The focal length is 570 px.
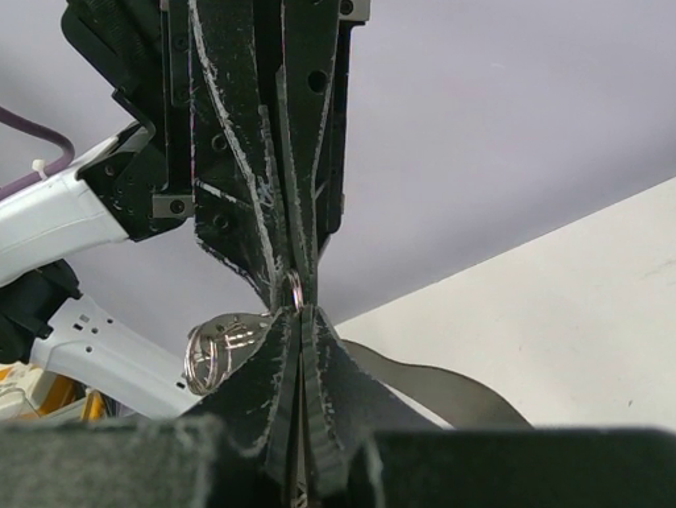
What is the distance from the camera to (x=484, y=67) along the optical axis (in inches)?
28.83

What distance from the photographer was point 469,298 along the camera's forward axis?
0.764m

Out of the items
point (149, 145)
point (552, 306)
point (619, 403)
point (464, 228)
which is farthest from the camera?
point (464, 228)

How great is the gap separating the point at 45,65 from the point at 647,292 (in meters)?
0.736

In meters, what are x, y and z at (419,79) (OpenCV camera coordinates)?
(0.102, -0.220, 0.722)

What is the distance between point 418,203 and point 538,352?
263 mm

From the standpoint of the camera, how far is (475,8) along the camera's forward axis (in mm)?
693

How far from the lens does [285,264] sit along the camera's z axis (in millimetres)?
164

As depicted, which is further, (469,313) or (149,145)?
(469,313)

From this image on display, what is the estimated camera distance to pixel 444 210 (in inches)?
32.41

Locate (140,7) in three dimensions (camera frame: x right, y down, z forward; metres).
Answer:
(-0.093, -0.116, 0.260)

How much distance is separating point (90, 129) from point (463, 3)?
47.3 cm

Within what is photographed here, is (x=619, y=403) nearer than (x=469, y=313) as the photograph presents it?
Yes

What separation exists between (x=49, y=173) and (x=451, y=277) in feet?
1.873

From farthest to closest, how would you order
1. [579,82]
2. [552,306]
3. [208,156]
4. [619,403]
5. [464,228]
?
[464,228] → [579,82] → [552,306] → [619,403] → [208,156]

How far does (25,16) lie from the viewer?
59.3 cm

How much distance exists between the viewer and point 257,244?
0.173 m

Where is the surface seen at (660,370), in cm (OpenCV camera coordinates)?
(32.4, 11.7, 58.8)

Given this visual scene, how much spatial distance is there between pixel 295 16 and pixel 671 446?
18.5 centimetres

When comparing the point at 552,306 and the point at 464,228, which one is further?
the point at 464,228

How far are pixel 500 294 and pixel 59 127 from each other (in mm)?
586

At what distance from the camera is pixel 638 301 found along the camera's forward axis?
66.5 centimetres

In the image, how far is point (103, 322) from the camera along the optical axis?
1.666 feet
